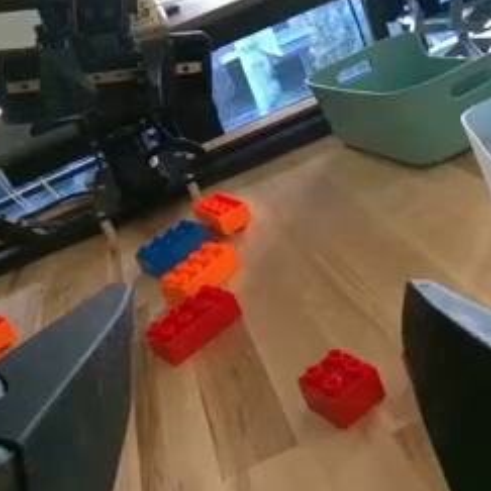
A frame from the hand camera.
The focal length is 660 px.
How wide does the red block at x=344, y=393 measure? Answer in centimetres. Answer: 3.9 cm
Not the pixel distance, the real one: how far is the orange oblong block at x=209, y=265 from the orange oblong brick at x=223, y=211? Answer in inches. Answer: 3.7 in
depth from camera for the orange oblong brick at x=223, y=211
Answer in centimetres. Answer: 61.6 cm
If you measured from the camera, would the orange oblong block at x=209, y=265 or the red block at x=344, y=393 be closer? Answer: the red block
